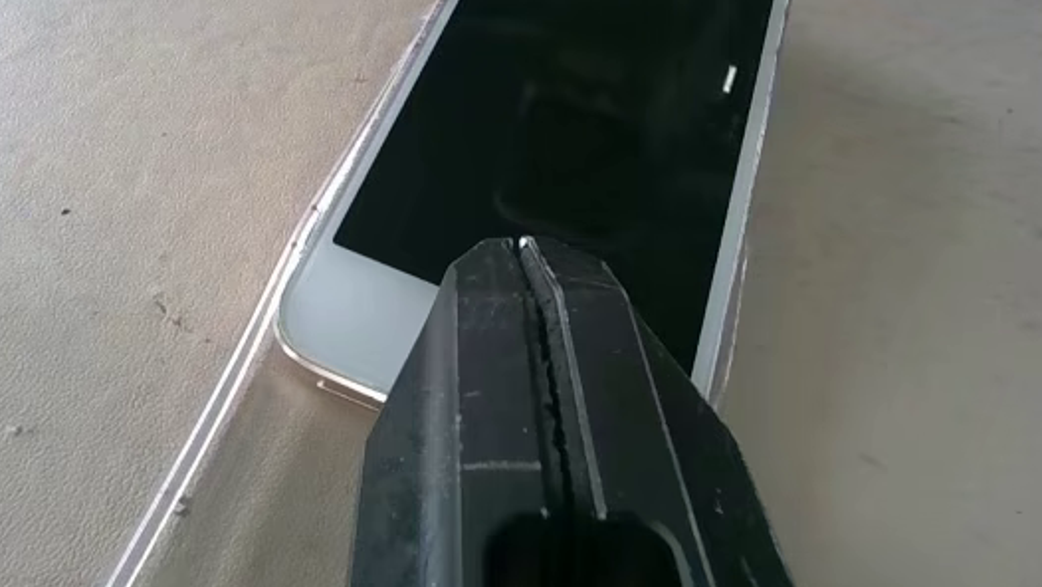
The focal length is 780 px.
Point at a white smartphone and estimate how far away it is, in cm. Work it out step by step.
Location: (577, 100)
Edge pixels: (392, 89), (747, 207)
Apparent span = √((747 − 392)² + (207 − 89)²) = 374 px
Actual span ≈ 6.0 cm
Distance = focal length × actual span / apparent span = 780 × 6.0 / 374 = 12.5 cm
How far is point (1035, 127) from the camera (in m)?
0.16
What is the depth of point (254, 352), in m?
0.10
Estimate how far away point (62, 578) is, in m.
0.09
